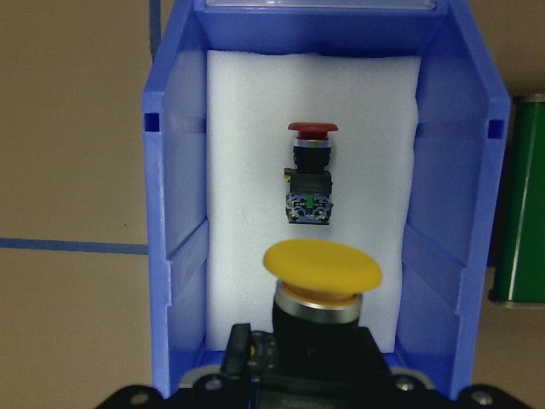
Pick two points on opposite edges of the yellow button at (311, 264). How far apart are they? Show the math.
Physical size ≈ 4.2 cm
Opposite edges: (264, 259), (381, 273)
Size in pixels = √((381 - 264)² + (273 - 259)²) = 118 px
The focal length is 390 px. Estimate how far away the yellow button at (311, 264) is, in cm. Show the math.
Depth = focal length × physical size / size in pixels = 390 × 4.2 / 118 = 13.9 cm
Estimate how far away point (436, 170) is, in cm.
28.7
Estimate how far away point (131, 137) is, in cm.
35.8
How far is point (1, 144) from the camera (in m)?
0.362
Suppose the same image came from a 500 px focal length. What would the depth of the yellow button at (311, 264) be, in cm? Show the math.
Depth = focal length × physical size / size in pixels = 500 × 4.2 / 118 = 17.8 cm
